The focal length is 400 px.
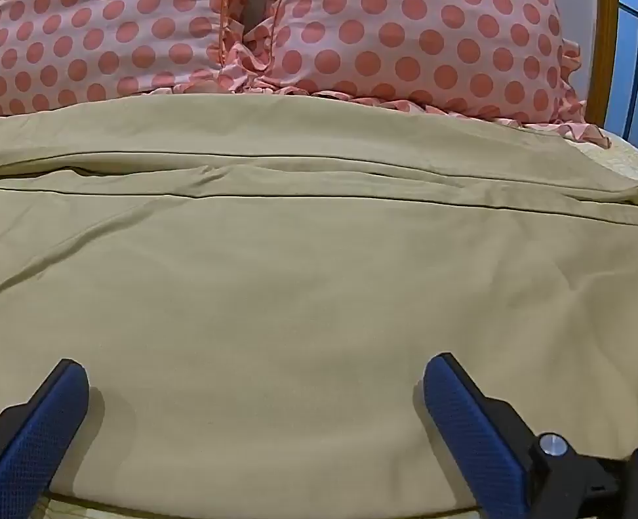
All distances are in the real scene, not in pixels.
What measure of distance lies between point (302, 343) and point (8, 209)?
7.52 inches

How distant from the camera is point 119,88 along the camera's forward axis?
40.4 cm

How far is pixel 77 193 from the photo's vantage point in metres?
0.207

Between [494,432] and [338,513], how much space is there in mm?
41

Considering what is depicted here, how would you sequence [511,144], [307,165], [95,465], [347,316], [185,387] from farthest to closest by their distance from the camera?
[511,144]
[307,165]
[347,316]
[185,387]
[95,465]

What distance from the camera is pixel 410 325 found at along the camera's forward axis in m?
0.138

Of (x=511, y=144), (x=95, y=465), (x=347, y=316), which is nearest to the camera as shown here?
(x=95, y=465)

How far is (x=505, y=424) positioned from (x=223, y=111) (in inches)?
10.91

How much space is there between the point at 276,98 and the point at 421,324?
235 millimetres

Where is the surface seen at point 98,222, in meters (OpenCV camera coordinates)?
(-0.109, -0.018, 0.180)

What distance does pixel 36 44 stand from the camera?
1.201 ft

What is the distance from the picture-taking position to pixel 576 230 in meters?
0.204

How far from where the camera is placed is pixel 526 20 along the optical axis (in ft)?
1.246

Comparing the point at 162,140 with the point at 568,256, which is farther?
the point at 162,140

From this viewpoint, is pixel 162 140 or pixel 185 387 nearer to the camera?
pixel 185 387

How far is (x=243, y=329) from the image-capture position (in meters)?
0.134

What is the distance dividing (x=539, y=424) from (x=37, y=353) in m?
0.166

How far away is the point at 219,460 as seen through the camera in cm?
9.4

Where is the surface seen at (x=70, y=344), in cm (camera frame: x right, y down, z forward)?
(-8.3, 3.0, 11.6)

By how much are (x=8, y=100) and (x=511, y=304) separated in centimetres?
59.1

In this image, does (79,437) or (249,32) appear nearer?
(79,437)

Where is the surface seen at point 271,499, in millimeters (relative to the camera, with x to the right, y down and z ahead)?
(-9, 58, 85)

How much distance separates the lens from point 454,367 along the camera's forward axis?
0.103m
